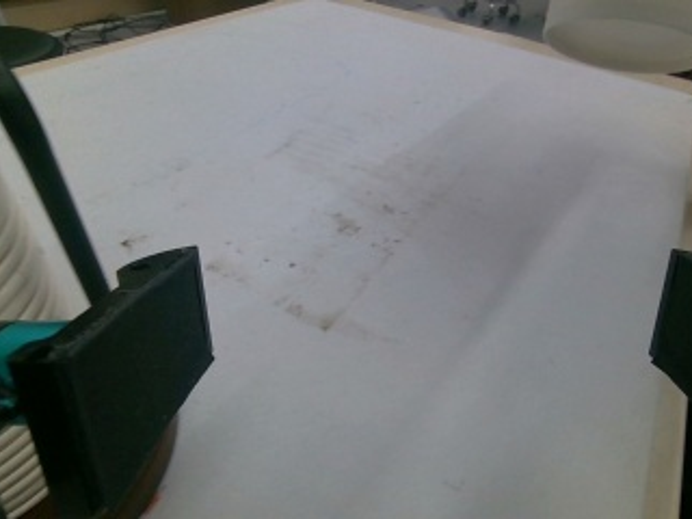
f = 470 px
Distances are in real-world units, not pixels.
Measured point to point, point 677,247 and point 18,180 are 0.399 m apart.
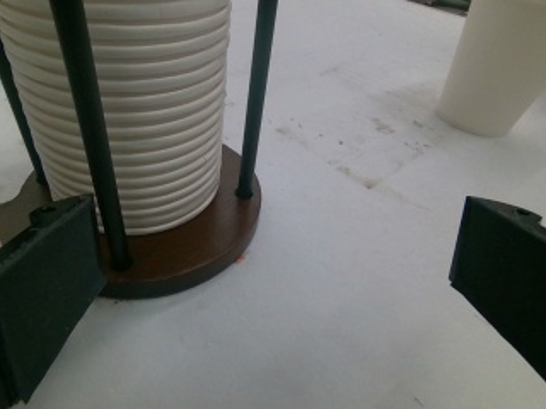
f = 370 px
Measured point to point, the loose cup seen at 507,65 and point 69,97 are 0.256 m apart.
